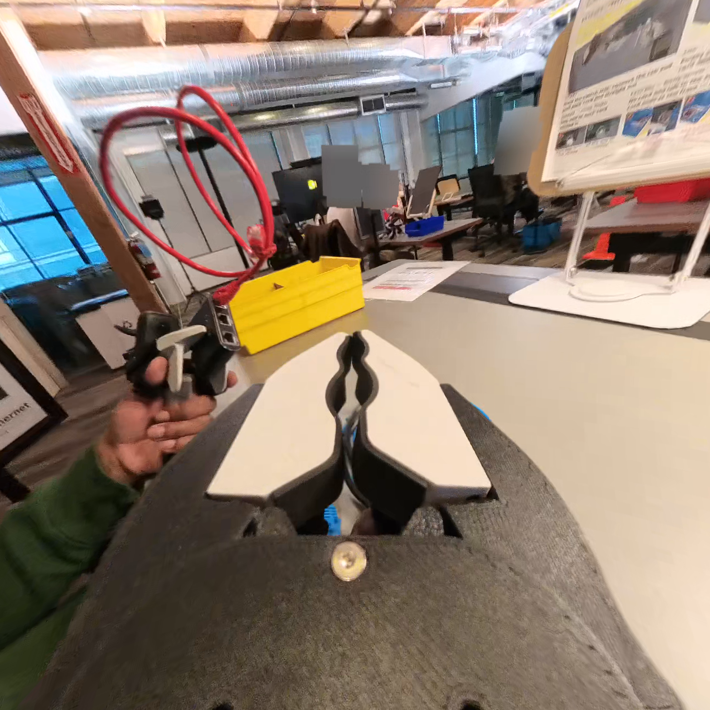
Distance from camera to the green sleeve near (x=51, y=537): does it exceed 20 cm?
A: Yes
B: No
A: Yes
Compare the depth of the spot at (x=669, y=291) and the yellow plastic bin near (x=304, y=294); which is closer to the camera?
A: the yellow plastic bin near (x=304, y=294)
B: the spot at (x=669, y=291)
B: the spot at (x=669, y=291)
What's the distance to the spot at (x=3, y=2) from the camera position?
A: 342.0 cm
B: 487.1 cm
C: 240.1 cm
C: 240.1 cm
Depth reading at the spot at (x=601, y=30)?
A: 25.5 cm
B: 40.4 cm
B: 40.4 cm
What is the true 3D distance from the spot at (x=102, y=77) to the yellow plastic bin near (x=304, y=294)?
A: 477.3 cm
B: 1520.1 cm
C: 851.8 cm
A: 477.3 cm
